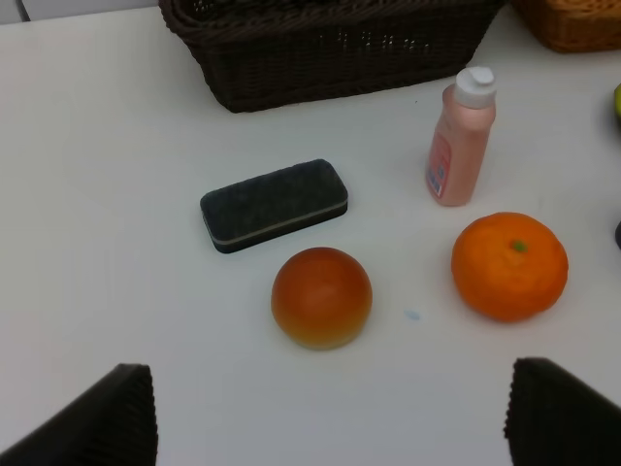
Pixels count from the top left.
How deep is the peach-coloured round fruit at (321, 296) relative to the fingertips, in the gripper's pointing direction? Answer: Around 19.5 cm
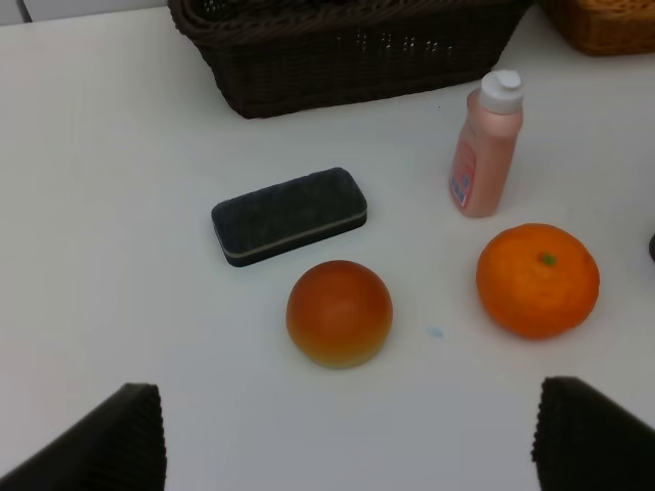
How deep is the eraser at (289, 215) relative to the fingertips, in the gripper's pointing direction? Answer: Around 29.3 cm
